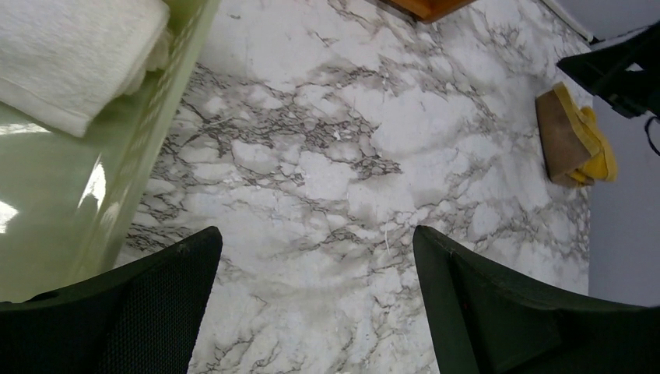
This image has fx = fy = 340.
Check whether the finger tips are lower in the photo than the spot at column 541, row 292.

no

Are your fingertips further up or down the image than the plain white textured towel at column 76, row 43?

down

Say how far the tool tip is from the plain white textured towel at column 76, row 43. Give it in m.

0.139m

